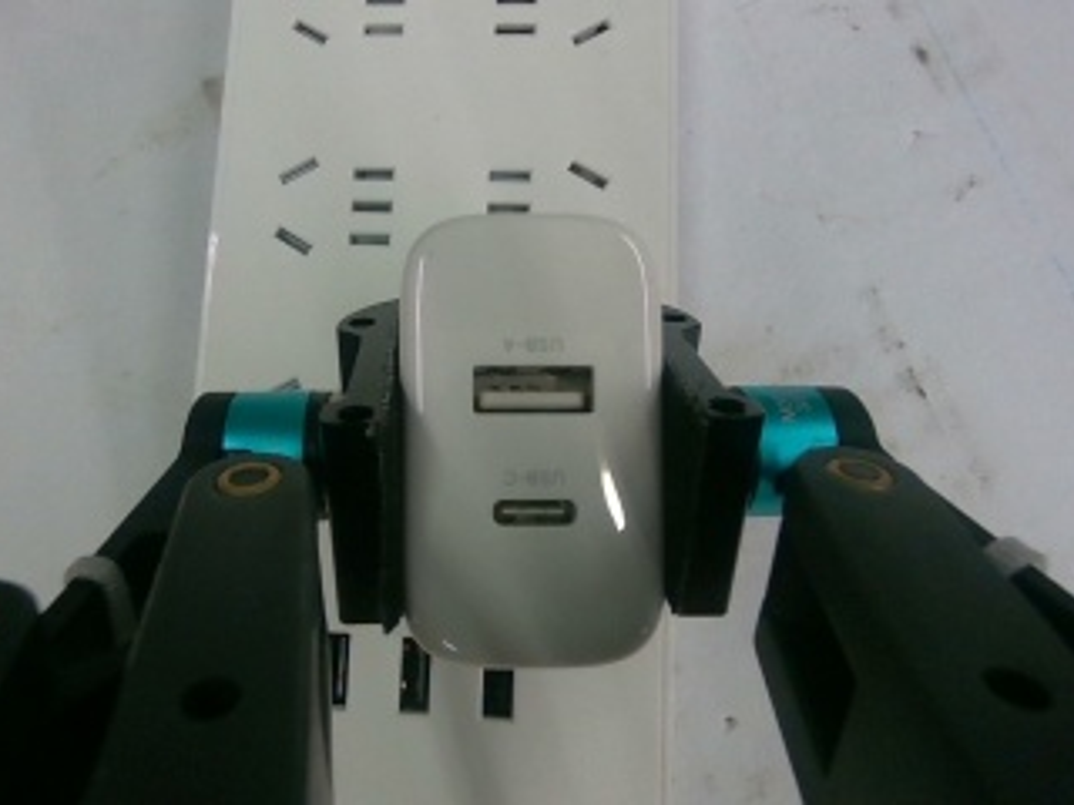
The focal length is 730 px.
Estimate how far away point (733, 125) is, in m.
0.163
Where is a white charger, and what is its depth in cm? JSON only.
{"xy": [528, 310], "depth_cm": 9.1}
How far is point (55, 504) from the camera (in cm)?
16.3
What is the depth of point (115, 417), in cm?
16.4
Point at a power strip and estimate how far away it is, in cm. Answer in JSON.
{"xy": [421, 112], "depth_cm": 13.7}
